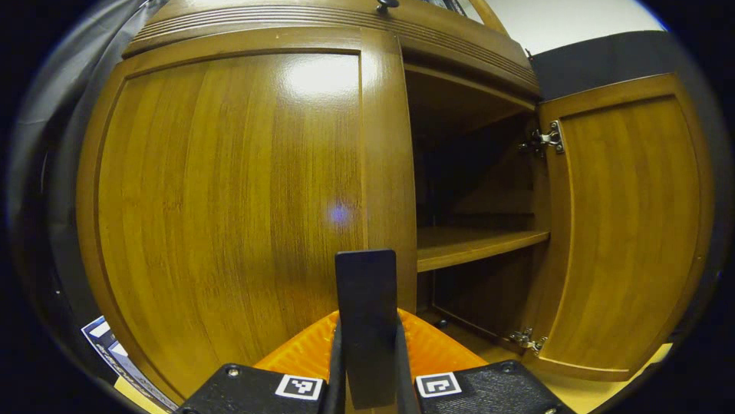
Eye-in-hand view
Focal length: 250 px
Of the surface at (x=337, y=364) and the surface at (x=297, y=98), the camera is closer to the surface at (x=337, y=364).
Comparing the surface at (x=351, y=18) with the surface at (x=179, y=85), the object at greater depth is the surface at (x=351, y=18).
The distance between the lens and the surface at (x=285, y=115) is 14.9 cm.
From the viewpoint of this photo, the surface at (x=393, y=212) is 16.6 cm away.
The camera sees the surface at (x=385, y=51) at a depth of 16.9 cm.
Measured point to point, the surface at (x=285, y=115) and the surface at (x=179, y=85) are 9.4 cm apart.
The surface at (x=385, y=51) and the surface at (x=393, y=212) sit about 15.3 cm from each other.
